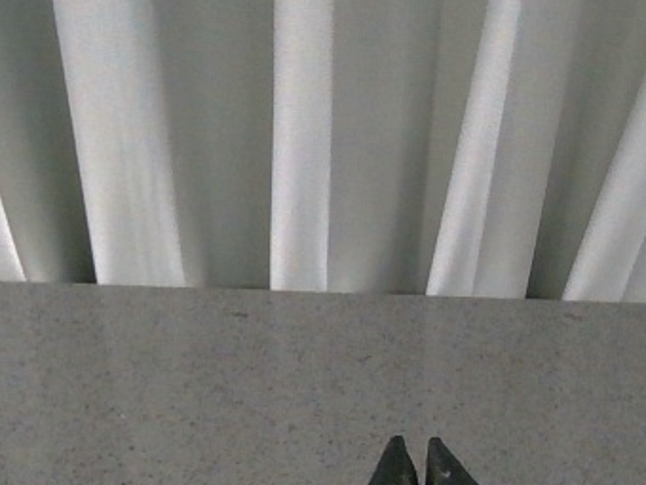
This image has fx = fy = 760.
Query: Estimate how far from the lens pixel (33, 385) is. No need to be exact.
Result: 21 inches
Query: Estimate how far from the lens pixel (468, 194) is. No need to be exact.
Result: 24 inches
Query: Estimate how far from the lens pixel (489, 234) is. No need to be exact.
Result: 24 inches
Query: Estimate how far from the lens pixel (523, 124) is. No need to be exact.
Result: 22 inches
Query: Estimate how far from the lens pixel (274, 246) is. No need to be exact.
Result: 25 inches
